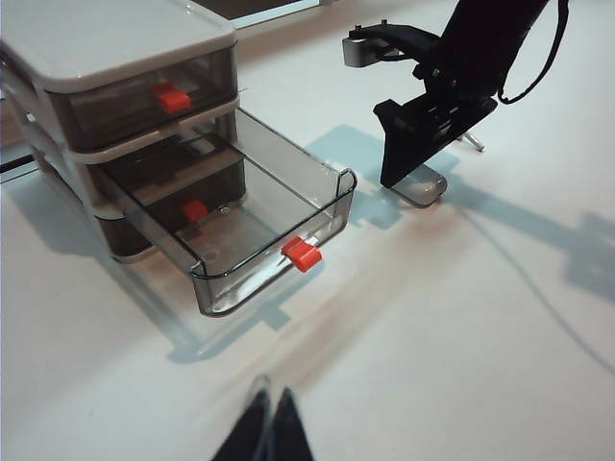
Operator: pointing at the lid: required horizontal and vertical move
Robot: 0.141 m left, 0.049 m up
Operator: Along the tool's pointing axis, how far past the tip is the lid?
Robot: 0.226 m
